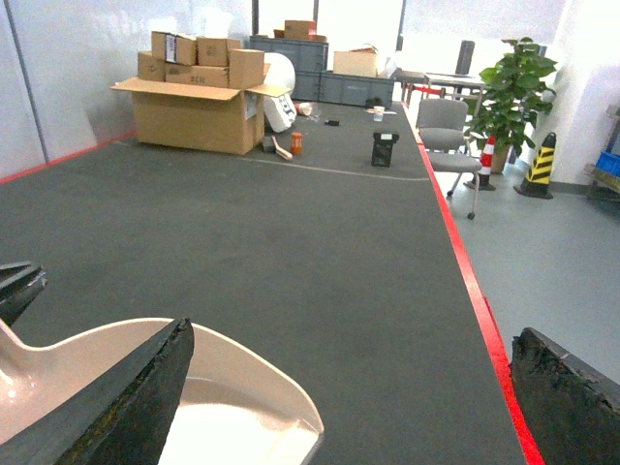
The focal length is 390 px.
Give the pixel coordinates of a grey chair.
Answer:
[442, 132]

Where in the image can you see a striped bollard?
(536, 166)

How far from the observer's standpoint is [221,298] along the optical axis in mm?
709

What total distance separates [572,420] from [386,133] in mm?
1481

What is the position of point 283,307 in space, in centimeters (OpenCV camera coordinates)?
(-5.6, 11.7, 69.8)

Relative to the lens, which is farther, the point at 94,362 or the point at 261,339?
the point at 261,339

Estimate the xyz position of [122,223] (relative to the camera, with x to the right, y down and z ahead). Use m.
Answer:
(-0.472, -0.048, 0.950)

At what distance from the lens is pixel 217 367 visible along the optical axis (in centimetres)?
28.7

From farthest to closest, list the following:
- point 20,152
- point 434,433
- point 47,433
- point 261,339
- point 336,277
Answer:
point 20,152 > point 336,277 > point 261,339 > point 434,433 > point 47,433

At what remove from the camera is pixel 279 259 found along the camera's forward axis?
0.852m

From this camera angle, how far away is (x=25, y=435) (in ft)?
0.200

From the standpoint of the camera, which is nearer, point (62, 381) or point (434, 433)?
point (62, 381)

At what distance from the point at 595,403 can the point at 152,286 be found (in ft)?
2.450

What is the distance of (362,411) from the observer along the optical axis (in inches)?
20.08

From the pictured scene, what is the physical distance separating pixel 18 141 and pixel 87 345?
1.268m

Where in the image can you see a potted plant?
(513, 83)

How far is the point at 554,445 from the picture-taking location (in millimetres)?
84

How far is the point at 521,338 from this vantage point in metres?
0.097

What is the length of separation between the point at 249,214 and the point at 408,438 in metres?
0.713

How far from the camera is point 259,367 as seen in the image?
28.1cm
